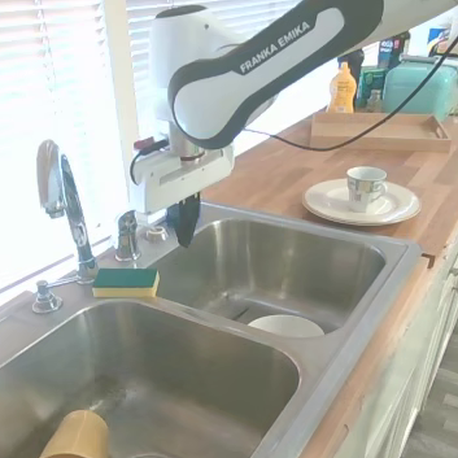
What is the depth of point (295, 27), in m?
0.509
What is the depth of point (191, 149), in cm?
72.3
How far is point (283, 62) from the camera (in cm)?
52.9
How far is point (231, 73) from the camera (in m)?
0.550
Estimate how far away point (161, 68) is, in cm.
65.9
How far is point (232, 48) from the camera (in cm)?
62.2
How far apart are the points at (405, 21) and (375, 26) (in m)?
0.036
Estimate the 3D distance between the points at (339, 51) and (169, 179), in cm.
31.1
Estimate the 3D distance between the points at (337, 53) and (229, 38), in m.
0.174
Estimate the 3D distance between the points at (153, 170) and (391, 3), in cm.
35.3
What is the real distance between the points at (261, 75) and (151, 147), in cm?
21.9
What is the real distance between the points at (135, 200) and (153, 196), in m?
0.027
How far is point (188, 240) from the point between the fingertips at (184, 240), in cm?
1.4
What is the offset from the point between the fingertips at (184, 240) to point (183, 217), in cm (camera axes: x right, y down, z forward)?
0.1, -3.1, -5.0
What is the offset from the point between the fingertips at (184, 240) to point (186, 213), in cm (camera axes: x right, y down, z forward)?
0.5, -3.7, -4.9
